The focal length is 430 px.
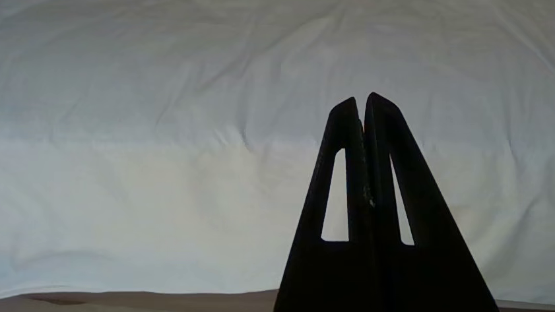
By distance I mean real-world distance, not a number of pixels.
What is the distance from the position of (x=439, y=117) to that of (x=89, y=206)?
0.37 meters

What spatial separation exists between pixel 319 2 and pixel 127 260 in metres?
0.37

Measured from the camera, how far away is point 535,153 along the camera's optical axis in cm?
34.4

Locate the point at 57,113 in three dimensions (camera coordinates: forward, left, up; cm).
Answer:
(42.7, 20.7, 4.1)

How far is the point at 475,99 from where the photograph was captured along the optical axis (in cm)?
36.5

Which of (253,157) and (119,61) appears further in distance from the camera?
(119,61)

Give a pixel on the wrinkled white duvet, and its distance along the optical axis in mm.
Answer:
(297, 19), 453 mm

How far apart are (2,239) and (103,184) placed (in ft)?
0.65

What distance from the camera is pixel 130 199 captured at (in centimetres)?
45.4

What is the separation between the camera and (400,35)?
41.5 cm

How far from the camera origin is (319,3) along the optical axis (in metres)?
0.47

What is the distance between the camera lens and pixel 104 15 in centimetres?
50.0

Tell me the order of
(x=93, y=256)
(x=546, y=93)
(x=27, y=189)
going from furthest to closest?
(x=93, y=256) → (x=27, y=189) → (x=546, y=93)

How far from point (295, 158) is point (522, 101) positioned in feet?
0.69

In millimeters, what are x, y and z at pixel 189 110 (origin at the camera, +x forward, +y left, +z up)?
(403, 80, 42)

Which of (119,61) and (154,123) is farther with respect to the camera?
(119,61)

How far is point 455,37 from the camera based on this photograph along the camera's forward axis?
1.341 feet

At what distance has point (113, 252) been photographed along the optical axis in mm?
523
